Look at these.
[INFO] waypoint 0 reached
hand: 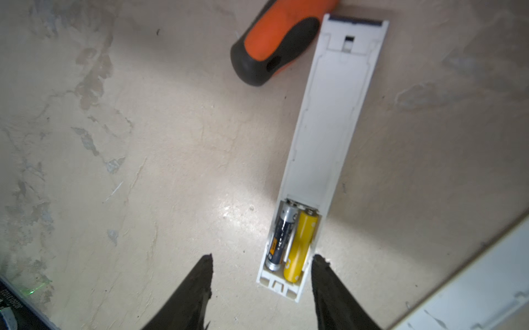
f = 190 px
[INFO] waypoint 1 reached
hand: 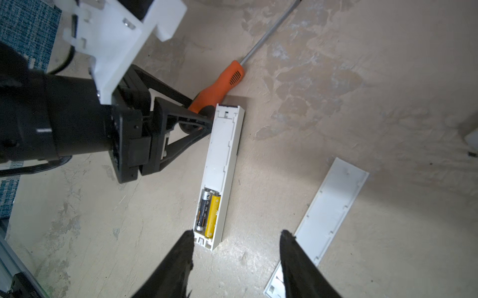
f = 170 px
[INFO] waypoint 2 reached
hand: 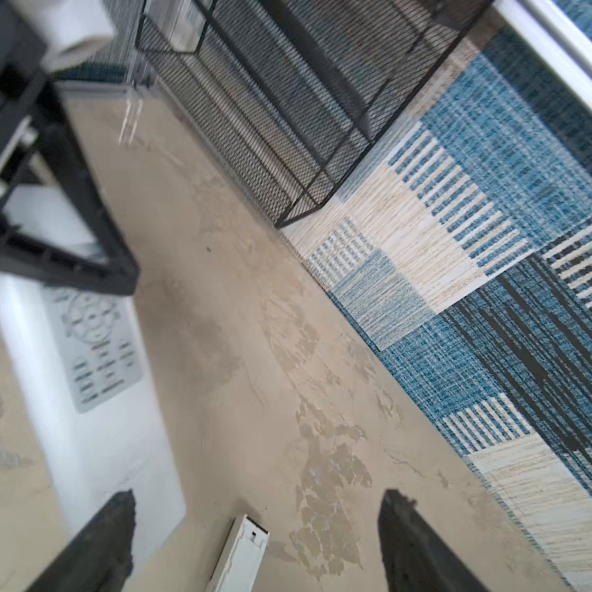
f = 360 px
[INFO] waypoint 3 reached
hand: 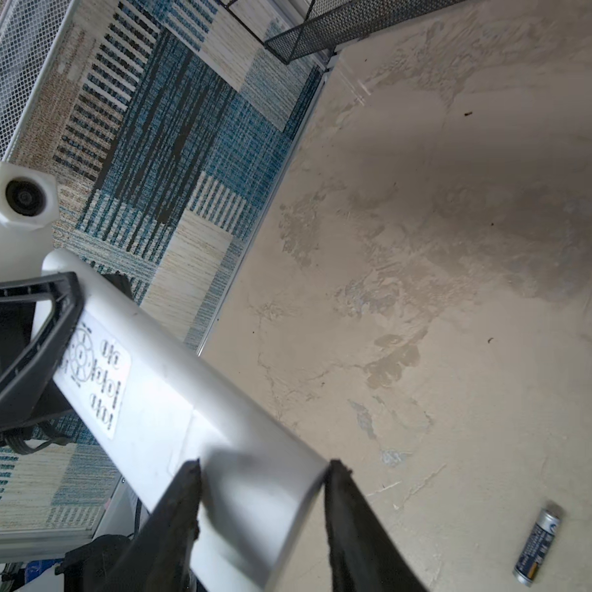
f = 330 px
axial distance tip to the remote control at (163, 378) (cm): 2.2
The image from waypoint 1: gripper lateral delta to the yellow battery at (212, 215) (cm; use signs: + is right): -2.4
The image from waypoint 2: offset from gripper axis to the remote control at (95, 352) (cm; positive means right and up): (-6.4, 0.9)
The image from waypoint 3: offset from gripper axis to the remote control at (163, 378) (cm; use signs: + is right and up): (-3.0, 1.7)
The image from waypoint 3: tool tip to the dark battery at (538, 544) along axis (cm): 5.0
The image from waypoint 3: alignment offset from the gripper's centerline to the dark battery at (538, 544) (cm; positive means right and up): (16.5, -12.8)
